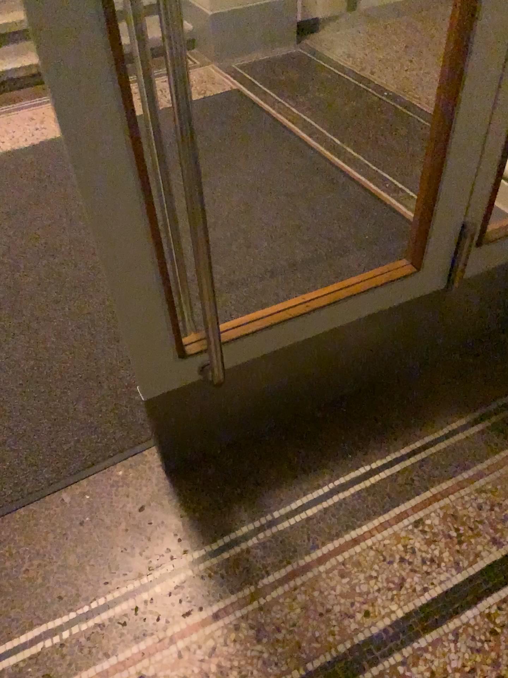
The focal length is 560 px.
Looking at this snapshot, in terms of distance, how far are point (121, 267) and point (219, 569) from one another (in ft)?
2.49

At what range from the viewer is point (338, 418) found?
63.1 inches

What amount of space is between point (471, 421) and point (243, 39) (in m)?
2.92

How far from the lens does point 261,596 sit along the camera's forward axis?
4.18ft

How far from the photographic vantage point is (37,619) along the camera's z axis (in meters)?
1.26

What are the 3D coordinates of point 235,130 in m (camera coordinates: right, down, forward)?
(-0.09, -1.05, 2.91)

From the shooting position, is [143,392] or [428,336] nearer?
[143,392]

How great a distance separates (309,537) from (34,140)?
2482 millimetres

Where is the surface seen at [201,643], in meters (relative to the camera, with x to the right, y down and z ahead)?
(-0.11, 0.67, 1.22)

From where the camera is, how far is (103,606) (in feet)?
4.18

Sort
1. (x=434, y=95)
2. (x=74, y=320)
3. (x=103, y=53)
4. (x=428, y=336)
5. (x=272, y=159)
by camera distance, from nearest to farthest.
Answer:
1. (x=103, y=53)
2. (x=434, y=95)
3. (x=428, y=336)
4. (x=74, y=320)
5. (x=272, y=159)

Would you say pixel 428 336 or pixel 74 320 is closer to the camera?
pixel 428 336

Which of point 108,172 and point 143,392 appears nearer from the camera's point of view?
point 108,172

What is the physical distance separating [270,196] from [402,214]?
0.57m

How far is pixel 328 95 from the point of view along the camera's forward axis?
10.3 feet

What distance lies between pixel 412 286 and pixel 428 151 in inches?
14.0

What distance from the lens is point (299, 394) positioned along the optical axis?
5.06 ft

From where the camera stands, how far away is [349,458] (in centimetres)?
151

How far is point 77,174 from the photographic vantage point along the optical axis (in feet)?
2.87

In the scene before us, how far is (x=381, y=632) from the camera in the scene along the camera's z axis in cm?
121

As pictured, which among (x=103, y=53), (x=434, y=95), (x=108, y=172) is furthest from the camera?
(x=434, y=95)

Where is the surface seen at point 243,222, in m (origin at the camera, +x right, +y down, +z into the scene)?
(-0.04, -0.45, 2.30)

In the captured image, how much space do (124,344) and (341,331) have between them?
0.56 m
